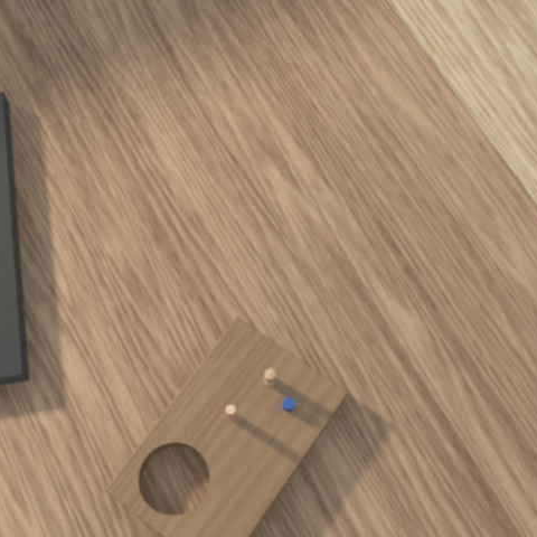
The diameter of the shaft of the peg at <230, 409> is 0.2 inches.
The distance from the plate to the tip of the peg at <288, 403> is 0.3 inches.
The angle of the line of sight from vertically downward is 21°.
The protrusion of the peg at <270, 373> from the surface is 0.6 inches.
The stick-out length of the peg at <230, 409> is 0.7 inches.
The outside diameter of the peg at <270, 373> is 0.2 inches.
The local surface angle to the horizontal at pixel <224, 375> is 0°.
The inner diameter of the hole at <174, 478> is 1.5 inches.
